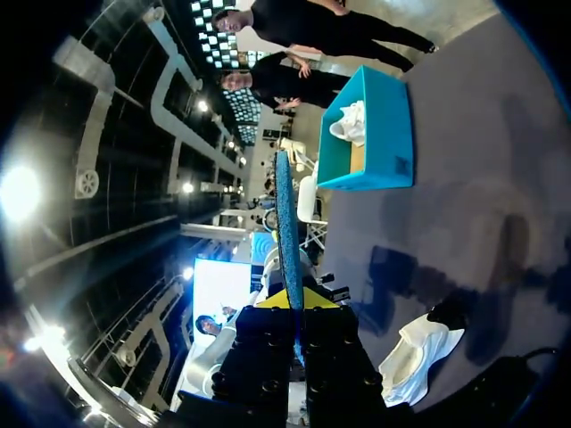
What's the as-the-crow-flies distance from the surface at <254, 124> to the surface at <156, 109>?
about 4.10 metres
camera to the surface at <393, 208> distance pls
about 0.45 metres
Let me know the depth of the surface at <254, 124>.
about 6.70 metres
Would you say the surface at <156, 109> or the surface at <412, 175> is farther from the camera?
the surface at <156, 109>
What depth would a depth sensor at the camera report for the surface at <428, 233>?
about 0.32 metres
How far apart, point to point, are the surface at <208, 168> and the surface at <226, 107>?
about 2.59 metres
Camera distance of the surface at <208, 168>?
about 6.62 metres
